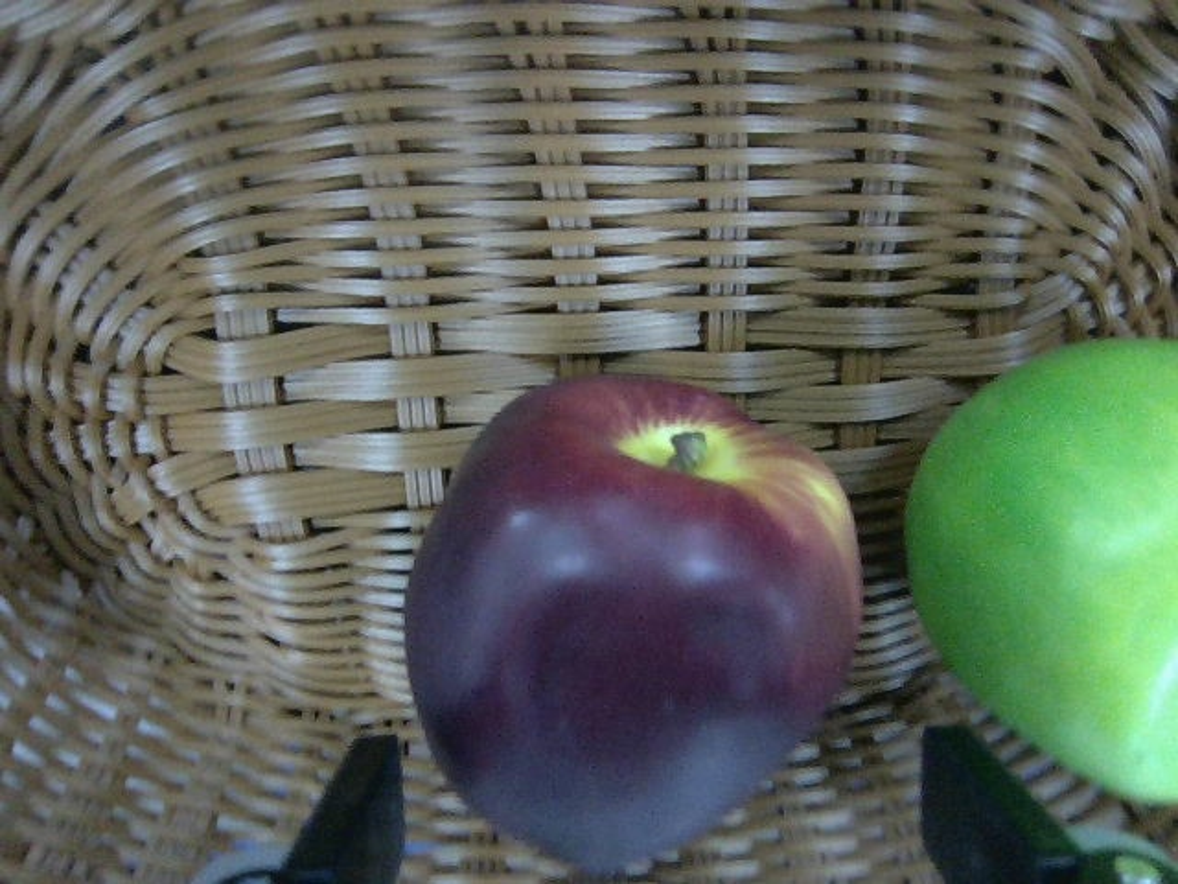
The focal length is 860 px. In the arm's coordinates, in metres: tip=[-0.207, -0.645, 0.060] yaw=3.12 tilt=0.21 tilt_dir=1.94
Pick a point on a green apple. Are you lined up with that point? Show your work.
Green apple: at (1040, 523)
Where the gripper would land: (655, 750)
Offset right in the picture ≈ 0.064 m
Offset up in the picture ≈ 0.045 m
Picture right, in the arm's axes = (cos(yaw), sin(yaw)) = (cos(3.12), sin(3.12)) = (-1.000, 0.022)
Picture up, in the arm's axes = (-sin(yaw), cos(yaw)) = (-0.022, -1.000)
Move = offset right · picture right + offset up · picture up = 0.064 · (-1.000, 0.022) + 0.045 · (-0.022, -1.000) = (-0.065, -0.044) m
Goal = tip + move = (-0.207, -0.645) + (-0.065, -0.044) = (-0.272, -0.689) m
Distance to move = √((-0.065)² + (-0.044)²) = 0.078 m
Lined up (within 0.02 m)? 0.078 ≥ 0.02, so no
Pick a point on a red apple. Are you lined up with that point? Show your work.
Red apple: at (635, 599)
Where the gripper would land: (655, 750)
Offset right in the picture ≈ -0.007 m
Offset up in the picture ≈ 0.044 m
Picture right, in the arm's axes = (cos(yaw), sin(yaw)) = (cos(3.12), sin(3.12)) = (-1.000, 0.022)
Picture up, in the arm's axes = (-sin(yaw), cos(yaw)) = (-0.022, -1.000)
Move = offset right · picture right + offset up · picture up = -0.007 · (-1.000, 0.022) + 0.044 · (-0.022, -1.000) = (0.006, -0.044) m
Goal = tip + move = (-0.207, -0.645) + (0.006, -0.044) = (-0.201, -0.689) m
Distance to move = √(0.006² + (-0.044)²) = 0.044 m
Lined up (within 0.02 m)? 0.044 ≥ 0.02, so no
